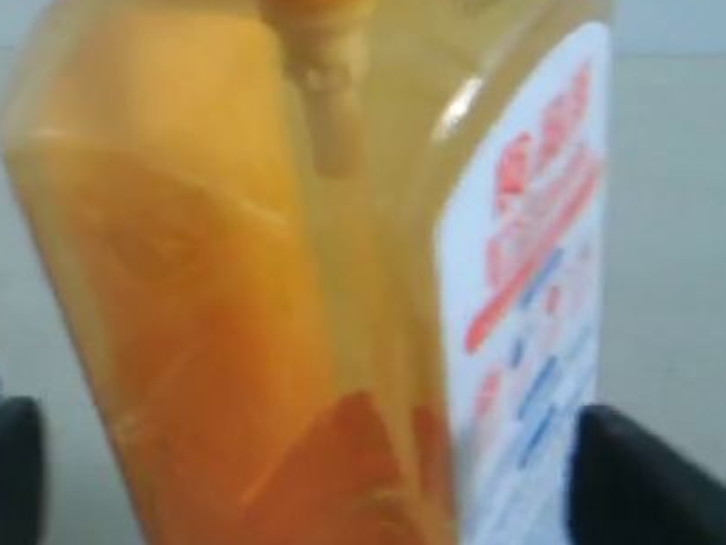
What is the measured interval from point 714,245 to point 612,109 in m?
0.147

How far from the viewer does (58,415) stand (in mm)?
347

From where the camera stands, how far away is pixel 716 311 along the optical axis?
1.208 feet

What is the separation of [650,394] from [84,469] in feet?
0.685

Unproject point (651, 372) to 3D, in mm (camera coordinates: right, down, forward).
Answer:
(109, 37, 342)

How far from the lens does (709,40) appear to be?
0.542 m

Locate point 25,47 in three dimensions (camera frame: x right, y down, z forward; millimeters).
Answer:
(-241, -161, 614)

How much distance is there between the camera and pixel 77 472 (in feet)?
1.057

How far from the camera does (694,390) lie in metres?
0.334

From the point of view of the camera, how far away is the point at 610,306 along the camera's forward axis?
1.238 feet

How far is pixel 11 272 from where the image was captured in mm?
429

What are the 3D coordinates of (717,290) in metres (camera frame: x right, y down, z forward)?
(0.148, 0.007, 0.380)

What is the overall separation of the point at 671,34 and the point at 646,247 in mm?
198

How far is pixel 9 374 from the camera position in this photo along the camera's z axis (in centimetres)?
36.9

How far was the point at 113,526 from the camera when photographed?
0.989 feet
